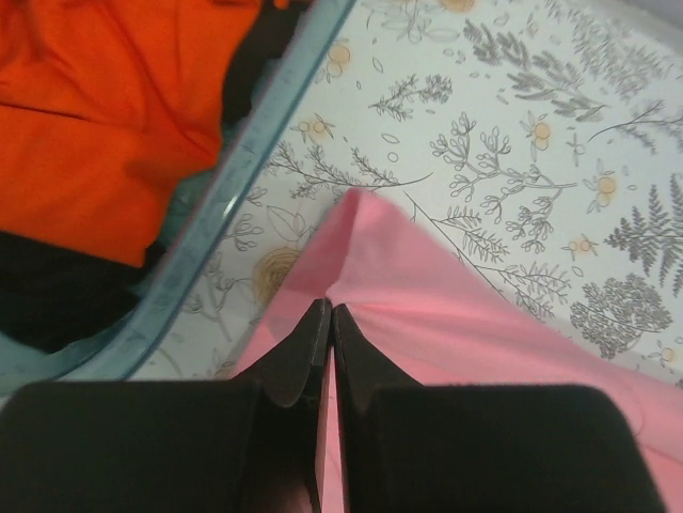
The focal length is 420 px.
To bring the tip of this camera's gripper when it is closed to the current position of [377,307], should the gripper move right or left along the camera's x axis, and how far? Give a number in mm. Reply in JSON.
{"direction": "right", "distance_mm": 28}

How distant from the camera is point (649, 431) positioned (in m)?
0.269

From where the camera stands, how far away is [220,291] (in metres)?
0.238

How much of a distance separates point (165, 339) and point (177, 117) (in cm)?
12.0

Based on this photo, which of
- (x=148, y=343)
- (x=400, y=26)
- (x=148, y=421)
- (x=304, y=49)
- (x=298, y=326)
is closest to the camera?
(x=148, y=421)

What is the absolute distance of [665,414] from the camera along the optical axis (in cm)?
27.0

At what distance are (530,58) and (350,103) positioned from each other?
125mm

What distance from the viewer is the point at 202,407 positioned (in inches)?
1.25

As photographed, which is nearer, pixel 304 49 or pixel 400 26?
pixel 304 49

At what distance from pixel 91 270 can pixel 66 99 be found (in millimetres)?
77

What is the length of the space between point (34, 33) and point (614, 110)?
0.332 m

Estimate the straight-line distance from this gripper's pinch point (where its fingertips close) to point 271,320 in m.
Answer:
0.100

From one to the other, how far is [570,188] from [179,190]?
0.244m

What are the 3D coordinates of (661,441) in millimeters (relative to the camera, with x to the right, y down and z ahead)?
(215, 119, 271)

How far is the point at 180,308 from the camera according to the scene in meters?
0.234

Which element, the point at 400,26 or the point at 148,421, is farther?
the point at 400,26

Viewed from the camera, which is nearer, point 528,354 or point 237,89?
point 237,89

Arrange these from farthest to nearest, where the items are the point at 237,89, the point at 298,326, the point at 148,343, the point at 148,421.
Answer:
1. the point at 148,343
2. the point at 237,89
3. the point at 298,326
4. the point at 148,421

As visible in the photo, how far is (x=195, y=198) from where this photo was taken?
0.773ft

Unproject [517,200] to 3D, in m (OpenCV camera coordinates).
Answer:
(0.117, -0.038, 0.265)

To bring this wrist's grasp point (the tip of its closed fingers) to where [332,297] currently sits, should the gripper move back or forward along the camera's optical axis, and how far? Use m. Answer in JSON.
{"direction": "forward", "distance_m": 0.096}

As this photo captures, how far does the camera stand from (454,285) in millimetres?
265

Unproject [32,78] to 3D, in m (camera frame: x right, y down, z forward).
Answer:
(-0.130, -0.078, 0.179)

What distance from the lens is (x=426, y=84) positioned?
0.845 feet

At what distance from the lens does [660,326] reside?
0.279 meters

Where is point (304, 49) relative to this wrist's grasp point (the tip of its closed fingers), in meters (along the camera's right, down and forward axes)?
(-0.011, -0.108, 0.030)

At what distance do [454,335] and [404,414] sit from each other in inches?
9.64
